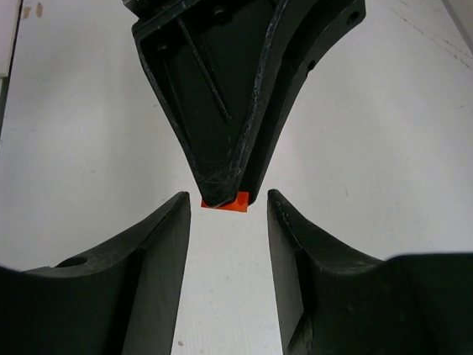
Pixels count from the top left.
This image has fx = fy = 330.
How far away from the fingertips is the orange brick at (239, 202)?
I'd put it at 0.5cm.
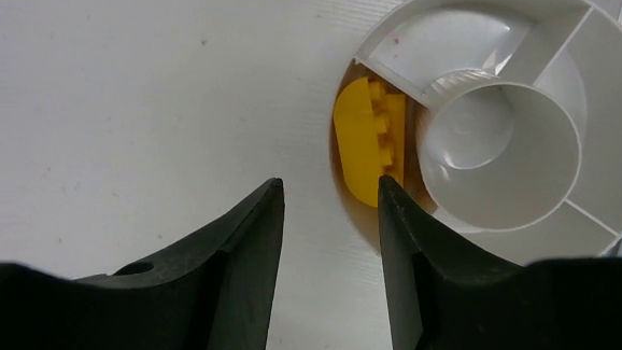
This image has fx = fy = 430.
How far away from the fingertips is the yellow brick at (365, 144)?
I'd put it at 5.6cm.
